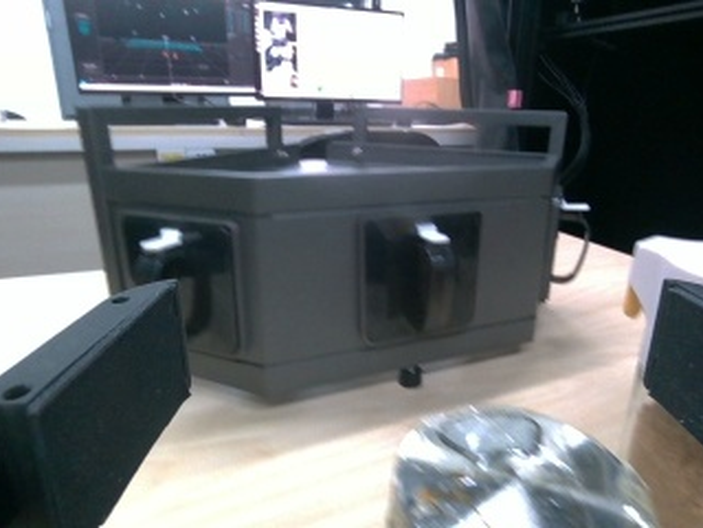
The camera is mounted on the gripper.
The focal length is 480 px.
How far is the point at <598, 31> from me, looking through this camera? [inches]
Roughly 52.6 in.
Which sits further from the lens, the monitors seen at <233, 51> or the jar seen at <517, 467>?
The monitors.
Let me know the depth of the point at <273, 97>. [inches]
Roughly 74.8 in.
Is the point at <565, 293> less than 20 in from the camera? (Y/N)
Y.
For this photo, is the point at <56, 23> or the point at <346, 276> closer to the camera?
The point at <346, 276>.
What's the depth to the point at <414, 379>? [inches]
Roughly 10.6 in.
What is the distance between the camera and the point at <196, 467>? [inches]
Roughly 8.1 in.
